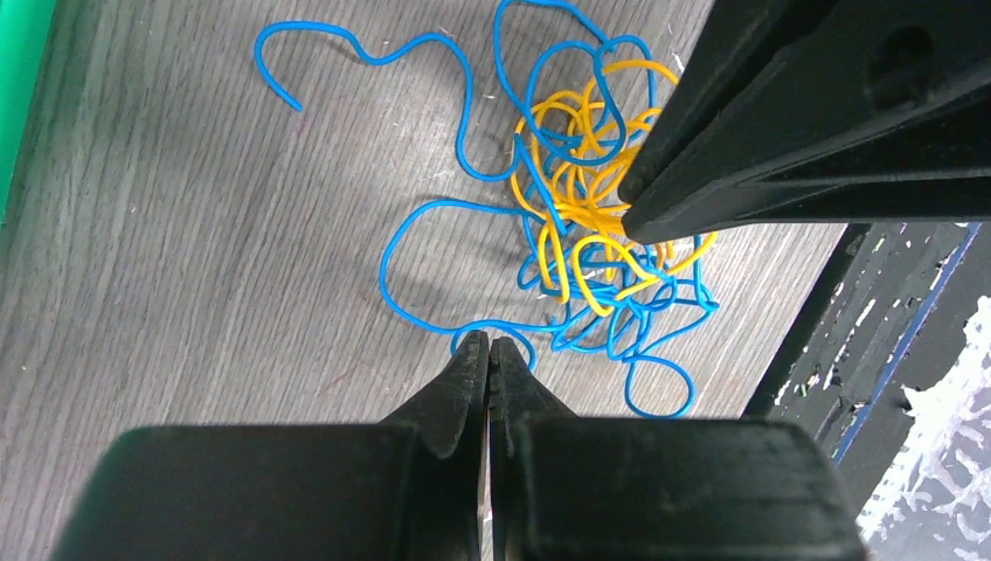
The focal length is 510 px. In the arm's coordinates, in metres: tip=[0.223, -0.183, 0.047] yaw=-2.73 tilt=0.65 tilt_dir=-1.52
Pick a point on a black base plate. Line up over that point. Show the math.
Black base plate: at (888, 304)
Where the gripper would land: (461, 306)
Gap right in the image: about 0.215 m
Gap up in the image: about -0.019 m
Image right, in the arm's axes = (cos(yaw), sin(yaw)) = (cos(-2.73), sin(-2.73)) = (-0.916, -0.400)
Image up, in the arm's axes = (-sin(yaw), cos(yaw)) = (0.400, -0.916)
Move = gap right * image right + gap up * image up = 0.215 * (-0.916, -0.400) + (-0.019) * (0.400, -0.916) = (-0.205, -0.069) m
New position = tip + move = (0.223, -0.183) + (-0.205, -0.069) = (0.018, -0.252) m
Length of the move = sqrt((-0.205)^2 + (-0.069)^2) = 0.216 m
Already lined up (within 0.02 m)? 0.216 >= 0.02, so no
